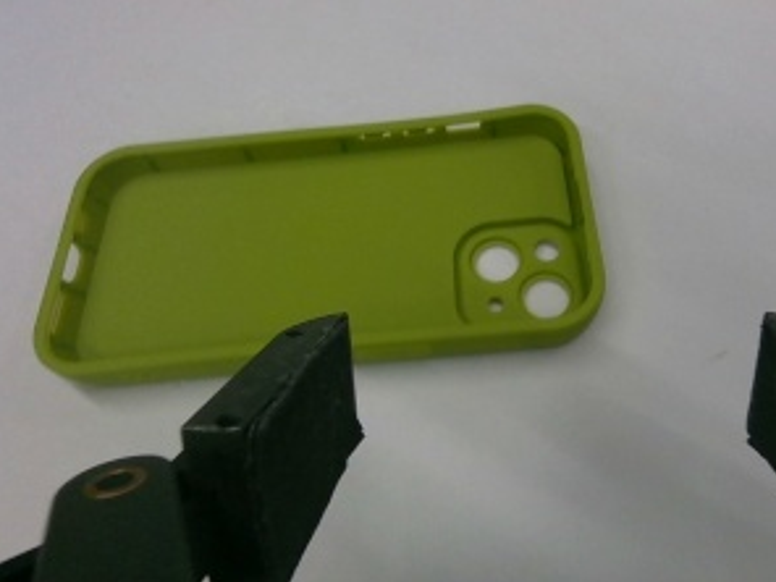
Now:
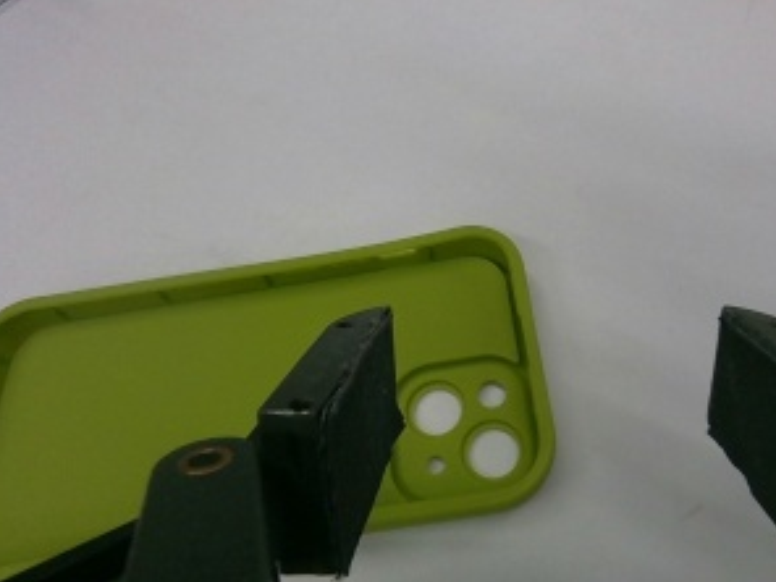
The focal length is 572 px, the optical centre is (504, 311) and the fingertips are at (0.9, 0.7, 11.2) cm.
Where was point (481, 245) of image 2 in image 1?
[541, 123]
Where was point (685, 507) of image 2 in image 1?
[713, 351]
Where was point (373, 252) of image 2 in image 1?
[440, 124]
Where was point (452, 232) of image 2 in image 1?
[515, 109]
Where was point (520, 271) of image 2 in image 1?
[578, 149]
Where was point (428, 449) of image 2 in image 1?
[488, 292]
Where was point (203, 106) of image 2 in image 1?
out of view
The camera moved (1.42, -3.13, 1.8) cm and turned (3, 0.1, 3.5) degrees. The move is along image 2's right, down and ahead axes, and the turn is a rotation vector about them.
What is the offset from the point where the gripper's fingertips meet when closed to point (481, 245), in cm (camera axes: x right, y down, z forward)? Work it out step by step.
Match in image 1: (541, 123)
Lens distortion: small
Corrected for the turn = (541, 123) rotated by (-3, -0.1, -3.5) degrees = (529, 154)
Parallax in y = 154 - 245 = -91 px
Pixels from centre = 154 - 311 = -157 px
Depth = (focal length · move down - pixels from centre · move ahead) / parallax = (572 · (-3.13) - (-157) · 1.8) / (-91) = (-1790.36 - (-282.6)) / (-91) = -1507.76 / (-91) = 16.6 cm
Right of the camera = (x - centre x) · depth / focal length = (481 - 504) · 16.6 / 572 = -0.7 cm
Down from the camera = (y - centre y) · depth / focal length = (245 - 311) · 16.6 / 572 = -1.9 cm
From the fingertips = (right, down, depth) - fingertips = (-0.7, -1.9, 16.6) - (0.9, 0.7, 11.2) = (-1.6, -2.6, 5.4) cm
Between the fingers? no
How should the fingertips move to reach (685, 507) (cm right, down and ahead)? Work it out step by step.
Match in image 1: (713, 351)
Lens distortion: small
Corrected for the turn = (713, 351) rotated by (-3, -0.1, -3.5) degrees = (716, 368)
Parallax in y = 368 - 507 = -139 px
Pixels from centre = 368 - 311 = 57 px
Depth = (focal length · move down - pixels from centre · move ahead) / parallax = (572 · (-3.13) - 57 · 1.8) / (-139) = (-1790.36 - 102.6) / (-139) = -1892.96 / (-139) = 13.6 cm
Right of the camera = (x - centre x) · depth / focal length = (685 - 504) · 13.6 / 572 = 4.3 cm
Down from the camera = (y - centre y) · depth / focal length = (507 - 311) · 13.6 / 572 = 4.7 cm
From the fingertips = (right, down, depth) - fingertips = (4.3, 4.7, 13.6) - (0.9, 0.7, 11.2) = (3.4, 4.0, 2.4) cm
Between the fingers? no
